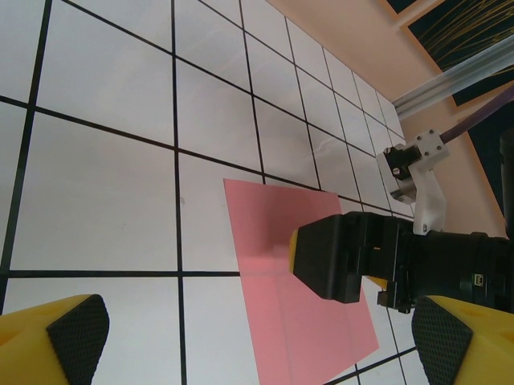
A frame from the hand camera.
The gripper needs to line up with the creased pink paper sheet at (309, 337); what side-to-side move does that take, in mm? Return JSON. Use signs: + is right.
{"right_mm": 47}
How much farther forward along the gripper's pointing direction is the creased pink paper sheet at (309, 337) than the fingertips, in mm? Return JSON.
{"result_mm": 133}
